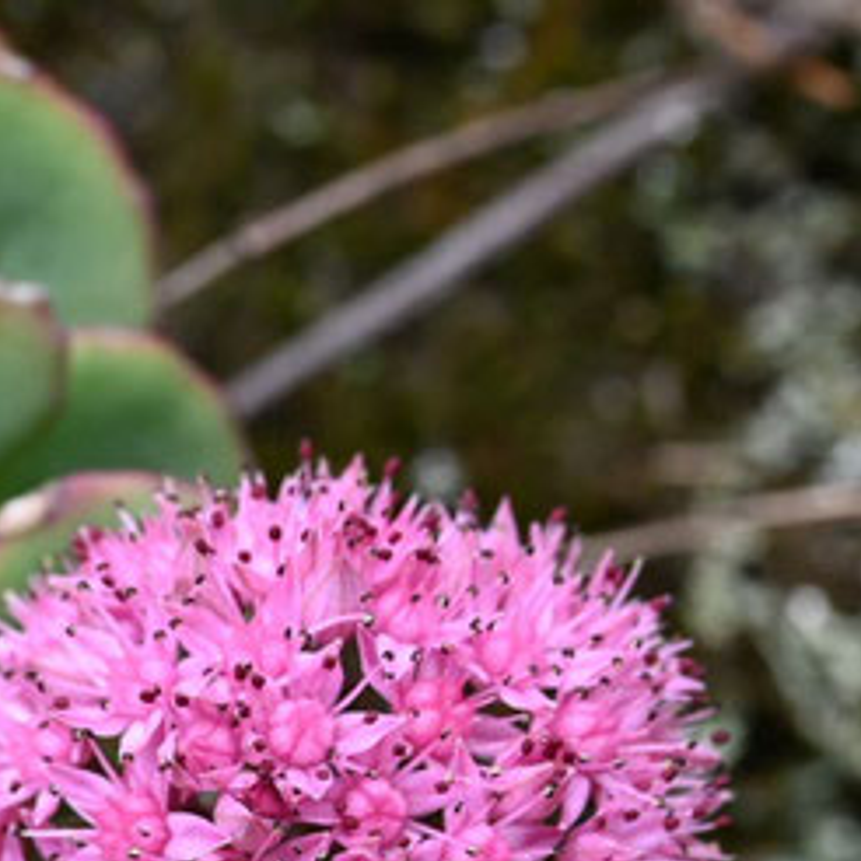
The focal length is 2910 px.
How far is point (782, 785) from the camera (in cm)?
20.6
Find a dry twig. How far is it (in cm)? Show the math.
Position in the image: (481, 239)
Endpoints: (232, 404), (736, 71)
Size in pixels = √((736 - 232)² + (404 - 71)²) = 604 px
Actual size ≈ 4.2 cm
Distance from the camera = focal length · actual size / size in pixels = 2910 · 4.2 / 604 = 20.2 cm
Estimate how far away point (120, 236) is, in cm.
17.2
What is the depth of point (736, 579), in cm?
20.9
